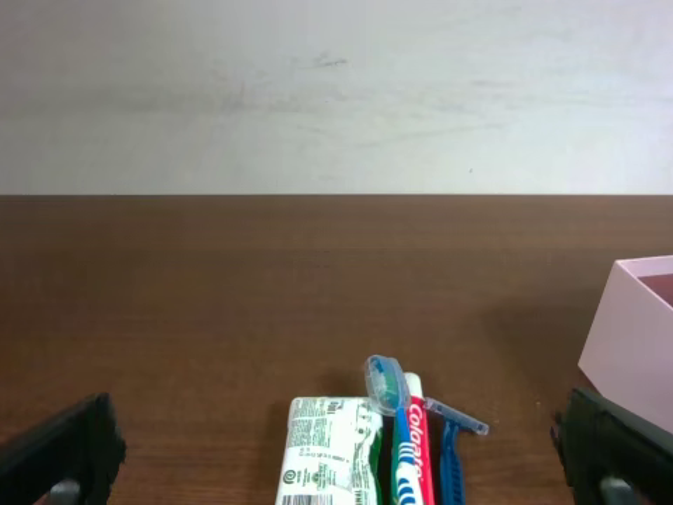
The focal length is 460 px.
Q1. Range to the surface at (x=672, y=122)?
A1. About 56.5 cm.

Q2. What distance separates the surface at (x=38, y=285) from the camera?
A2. Roughly 45.1 cm from the viewpoint.

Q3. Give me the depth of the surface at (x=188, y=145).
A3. That's 61.2 cm.

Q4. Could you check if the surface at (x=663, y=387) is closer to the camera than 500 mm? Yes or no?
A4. Yes

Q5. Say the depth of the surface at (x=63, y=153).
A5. Its depth is about 62.7 cm.

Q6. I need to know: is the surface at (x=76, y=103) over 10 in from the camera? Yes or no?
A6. Yes

